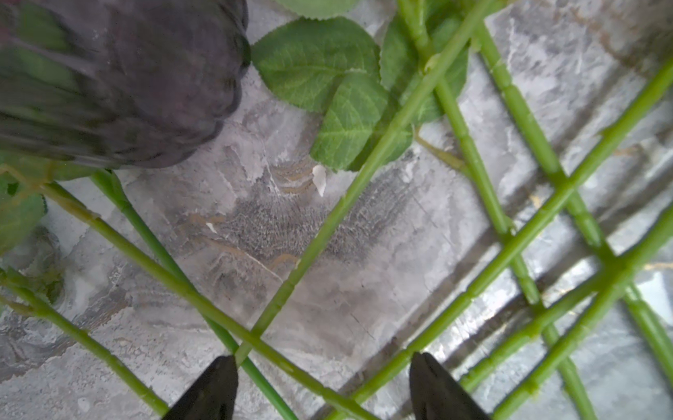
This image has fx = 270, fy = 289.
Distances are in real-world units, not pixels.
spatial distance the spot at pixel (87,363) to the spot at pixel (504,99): 10.4 in
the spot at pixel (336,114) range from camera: 3.8 in
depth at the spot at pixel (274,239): 5.1 in
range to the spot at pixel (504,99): 4.0 in
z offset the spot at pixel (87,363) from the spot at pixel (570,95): 2.6 in
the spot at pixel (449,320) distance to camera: 4.6 in
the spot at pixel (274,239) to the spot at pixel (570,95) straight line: 5.0 in
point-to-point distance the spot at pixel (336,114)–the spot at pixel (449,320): 3.6 in
